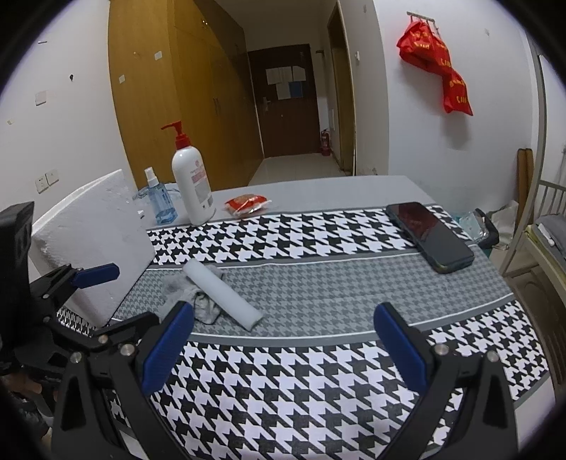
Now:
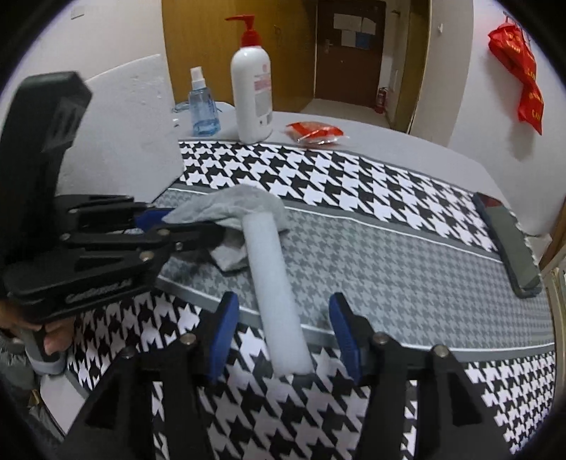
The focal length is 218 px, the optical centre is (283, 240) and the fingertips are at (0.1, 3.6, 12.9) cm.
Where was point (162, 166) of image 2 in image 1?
[139, 252]
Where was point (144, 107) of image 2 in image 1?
[119, 212]
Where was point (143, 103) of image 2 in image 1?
[118, 209]
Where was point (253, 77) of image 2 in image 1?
[189, 173]
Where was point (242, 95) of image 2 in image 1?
[184, 188]
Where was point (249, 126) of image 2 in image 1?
[196, 212]
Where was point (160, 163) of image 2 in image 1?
[137, 250]
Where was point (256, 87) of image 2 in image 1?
[194, 180]
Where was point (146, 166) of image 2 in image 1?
[128, 254]
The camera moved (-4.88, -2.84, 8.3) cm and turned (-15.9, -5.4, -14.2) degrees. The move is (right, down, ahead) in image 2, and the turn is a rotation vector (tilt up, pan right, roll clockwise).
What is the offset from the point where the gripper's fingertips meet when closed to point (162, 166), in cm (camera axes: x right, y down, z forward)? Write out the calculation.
Same point in image 1: (139, 252)
Lens distortion: too large to triangulate
Depth by eye ~ 21.2 cm
Right of the camera ~ -13.9 cm
Down from the camera ~ -8.6 cm
From the fingertips = (right, down, depth) - fingertips = (-13.9, -8.6, 21.2) - (0.1, 3.6, 12.9) = (-14.0, -12.2, 8.3) cm
Between the fingers? no
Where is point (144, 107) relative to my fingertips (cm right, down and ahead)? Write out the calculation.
Same point in image 1: (119, 212)
Lens distortion: too large to triangulate
Depth by eye ~ 15.4 cm
Right of the camera ~ -14.0 cm
Down from the camera ~ -13.4 cm
From the fingertips = (right, down, depth) - fingertips = (-14.0, -13.4, 15.4) - (0.1, 3.6, 12.9) = (-14.1, -17.0, 2.5) cm
Between the fingers? no
